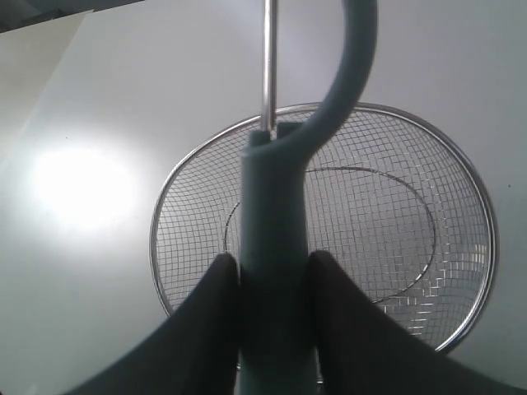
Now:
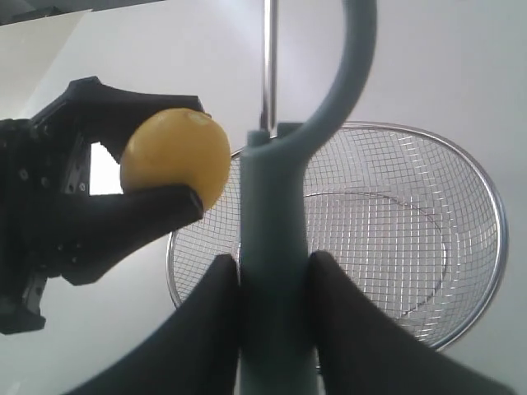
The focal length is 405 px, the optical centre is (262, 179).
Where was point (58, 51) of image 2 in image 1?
[62, 53]
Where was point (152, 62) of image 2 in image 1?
[153, 60]
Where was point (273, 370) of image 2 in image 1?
moved
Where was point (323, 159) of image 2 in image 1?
hidden
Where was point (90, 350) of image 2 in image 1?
[101, 353]
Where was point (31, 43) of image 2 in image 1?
[35, 47]
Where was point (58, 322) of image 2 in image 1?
[69, 325]
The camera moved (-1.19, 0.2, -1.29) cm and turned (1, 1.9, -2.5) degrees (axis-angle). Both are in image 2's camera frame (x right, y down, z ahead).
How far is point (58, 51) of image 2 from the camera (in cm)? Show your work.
In image 1: (62, 53)
Lens distortion: small
Corrected for the turn = (62, 53) rotated by (-1, -1.9, 2.5) degrees = (52, 50)
Disparity in x = 52 - 58 = -6 px, too small to triangulate
Depth by eye ≈ 100.6 cm
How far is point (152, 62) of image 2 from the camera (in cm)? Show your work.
In image 1: (153, 60)
Lens distortion: small
Corrected for the turn = (153, 60) rotated by (-1, -1.9, 2.5) degrees = (144, 62)
Disparity in x = 144 - 152 = -8 px, too small to triangulate
Depth by eye ≈ 74.4 cm
